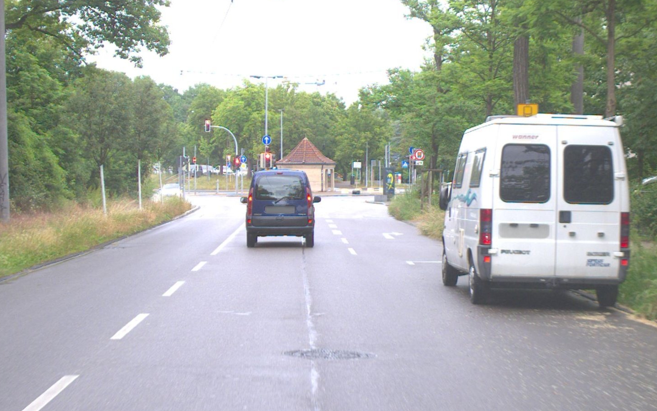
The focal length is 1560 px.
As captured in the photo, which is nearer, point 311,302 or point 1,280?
point 311,302

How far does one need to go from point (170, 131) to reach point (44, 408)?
4595 cm

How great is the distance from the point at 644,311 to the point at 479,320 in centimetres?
284

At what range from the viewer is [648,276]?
2282cm

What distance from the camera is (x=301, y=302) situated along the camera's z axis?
20.3m

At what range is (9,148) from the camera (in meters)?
63.4

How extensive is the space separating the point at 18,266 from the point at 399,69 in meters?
39.2

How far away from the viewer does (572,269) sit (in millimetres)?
19900

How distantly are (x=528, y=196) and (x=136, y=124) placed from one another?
2800 cm

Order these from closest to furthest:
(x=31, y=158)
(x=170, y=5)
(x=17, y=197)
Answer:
(x=17, y=197), (x=170, y=5), (x=31, y=158)

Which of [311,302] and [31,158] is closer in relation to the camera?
[311,302]

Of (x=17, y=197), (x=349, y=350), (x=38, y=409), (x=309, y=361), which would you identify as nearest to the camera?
(x=38, y=409)

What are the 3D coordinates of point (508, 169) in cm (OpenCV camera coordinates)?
(229, -45, 1992)

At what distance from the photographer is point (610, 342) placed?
52.5 feet

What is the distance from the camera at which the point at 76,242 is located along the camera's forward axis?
1388 inches

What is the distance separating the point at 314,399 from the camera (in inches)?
438

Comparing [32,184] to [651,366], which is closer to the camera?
[651,366]

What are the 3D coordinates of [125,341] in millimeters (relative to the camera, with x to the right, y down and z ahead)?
(-1993, 1327, 15279)

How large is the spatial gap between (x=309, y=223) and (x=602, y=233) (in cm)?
1665

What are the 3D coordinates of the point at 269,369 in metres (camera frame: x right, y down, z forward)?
(-0.50, 1.37, 13.16)

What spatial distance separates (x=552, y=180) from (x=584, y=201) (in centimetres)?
55

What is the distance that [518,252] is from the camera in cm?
1991

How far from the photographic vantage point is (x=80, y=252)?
3480cm
